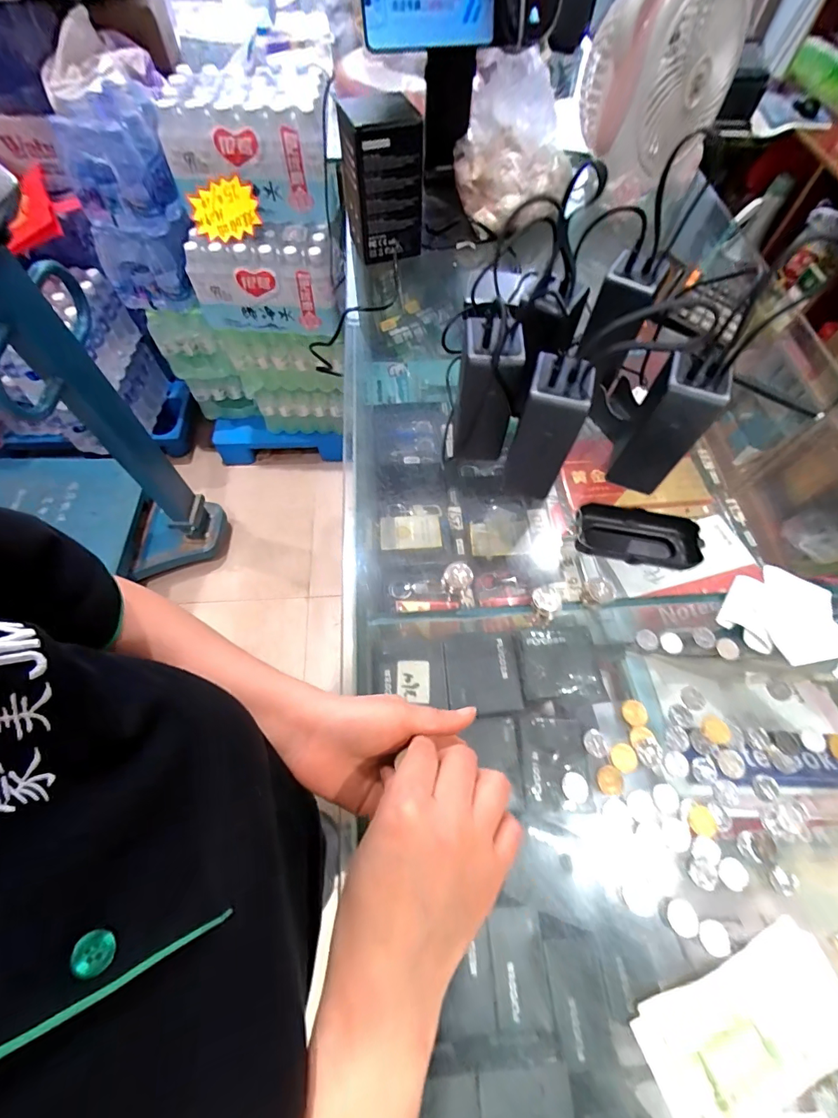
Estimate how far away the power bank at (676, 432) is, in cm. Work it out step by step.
Endpoints: (699, 361), (615, 484)
Actual size ≈ 13.5 cm
Size in the image = √((699 − 615)² + (484 − 361)²) = 149 px
Focal length ≈ 440 px
Depth = focal length × actual size / size in the image = 440 × 13.5 / 149 = 39.9 cm
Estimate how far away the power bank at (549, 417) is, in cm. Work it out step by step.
Endpoints: (573, 356), (526, 498)
Actual size ≈ 13.2 cm
Size in the image = √((573 − 526)² + (498 − 356)²) = 150 px
Depth = focal length × actual size / size in the image = 440 × 13.2 / 150 = 38.7 cm
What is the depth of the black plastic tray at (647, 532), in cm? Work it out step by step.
Endpoints: (574, 529), (702, 545)
Actual size ≈ 12.2 cm
Size in the image = √((702 − 574)² + (545 − 529)²) = 129 px
Depth = focal length × actual size / size in the image = 440 × 12.2 / 129 = 41.6 cm
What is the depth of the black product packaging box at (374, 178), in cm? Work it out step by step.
Endpoints: (377, 92), (391, 261)
Actual size ≈ 22.2 cm
Size in the image = √((391 − 377)² + (261 − 92)²) = 170 px
Depth = focal length × actual size / size in the image = 440 × 22.2 / 170 = 57.5 cm
